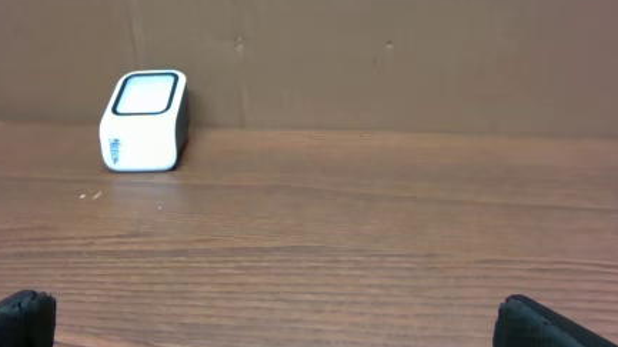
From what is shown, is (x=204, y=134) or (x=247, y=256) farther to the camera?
(x=204, y=134)

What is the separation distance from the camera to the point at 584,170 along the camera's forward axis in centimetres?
53.1

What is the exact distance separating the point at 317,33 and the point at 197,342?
39.9 cm

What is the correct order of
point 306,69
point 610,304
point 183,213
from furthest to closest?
point 306,69 → point 183,213 → point 610,304

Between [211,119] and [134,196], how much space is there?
0.20 m

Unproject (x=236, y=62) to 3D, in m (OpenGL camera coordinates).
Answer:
(-0.098, 0.149, -0.608)

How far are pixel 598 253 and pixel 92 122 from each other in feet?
2.12

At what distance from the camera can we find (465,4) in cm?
54.2

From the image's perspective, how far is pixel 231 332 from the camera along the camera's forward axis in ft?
1.08

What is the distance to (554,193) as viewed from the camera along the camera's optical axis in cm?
49.0

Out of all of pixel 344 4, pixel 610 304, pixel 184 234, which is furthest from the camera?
pixel 344 4

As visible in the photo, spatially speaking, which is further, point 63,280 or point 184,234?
point 184,234

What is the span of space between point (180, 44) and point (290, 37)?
15.1cm

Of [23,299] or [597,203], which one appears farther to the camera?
[597,203]

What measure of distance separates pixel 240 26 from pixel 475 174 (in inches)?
13.29

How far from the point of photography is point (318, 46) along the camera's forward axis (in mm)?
585

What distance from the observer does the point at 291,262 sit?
1.300 ft

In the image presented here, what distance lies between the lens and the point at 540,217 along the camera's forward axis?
0.45 metres

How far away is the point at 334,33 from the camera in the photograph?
1.888 feet

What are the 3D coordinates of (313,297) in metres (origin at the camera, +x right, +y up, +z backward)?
(0.002, -0.094, -0.359)

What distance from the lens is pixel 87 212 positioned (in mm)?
463

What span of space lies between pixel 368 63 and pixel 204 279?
0.35m

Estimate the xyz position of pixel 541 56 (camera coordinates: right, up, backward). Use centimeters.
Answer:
(27.6, 14.0, -56.2)
